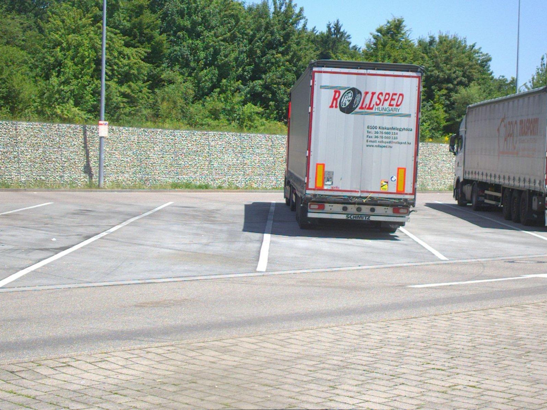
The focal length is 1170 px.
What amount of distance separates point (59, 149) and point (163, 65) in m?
9.49

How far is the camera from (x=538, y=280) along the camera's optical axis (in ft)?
58.3

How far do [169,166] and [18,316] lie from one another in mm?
38779

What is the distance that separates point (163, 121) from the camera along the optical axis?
175 feet

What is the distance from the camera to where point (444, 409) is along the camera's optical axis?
734cm

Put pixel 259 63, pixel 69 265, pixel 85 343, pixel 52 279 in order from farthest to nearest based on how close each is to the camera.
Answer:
pixel 259 63 → pixel 69 265 → pixel 52 279 → pixel 85 343

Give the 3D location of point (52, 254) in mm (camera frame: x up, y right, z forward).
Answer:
(-852, -3804, 20209)

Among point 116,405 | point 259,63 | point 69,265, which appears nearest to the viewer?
point 116,405

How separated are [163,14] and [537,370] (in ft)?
163

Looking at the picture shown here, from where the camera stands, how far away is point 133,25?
54.9 m

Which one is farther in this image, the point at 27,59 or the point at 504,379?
the point at 27,59

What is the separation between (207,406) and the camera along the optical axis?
717 cm

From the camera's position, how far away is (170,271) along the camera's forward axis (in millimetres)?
18431

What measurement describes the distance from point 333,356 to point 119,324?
3255 mm

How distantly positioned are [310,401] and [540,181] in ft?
89.7

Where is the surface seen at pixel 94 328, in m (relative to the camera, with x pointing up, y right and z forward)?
(-1.19, -1.73, 11.33)

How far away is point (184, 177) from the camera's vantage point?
51.4 metres

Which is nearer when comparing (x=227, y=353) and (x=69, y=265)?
(x=227, y=353)

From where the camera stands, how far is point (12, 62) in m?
48.6

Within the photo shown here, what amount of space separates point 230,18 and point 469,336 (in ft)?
164

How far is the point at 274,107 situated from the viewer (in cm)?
6080

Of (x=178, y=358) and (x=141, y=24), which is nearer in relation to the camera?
(x=178, y=358)

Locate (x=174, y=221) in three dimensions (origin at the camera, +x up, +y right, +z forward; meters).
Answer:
(-0.42, -2.49, 29.54)
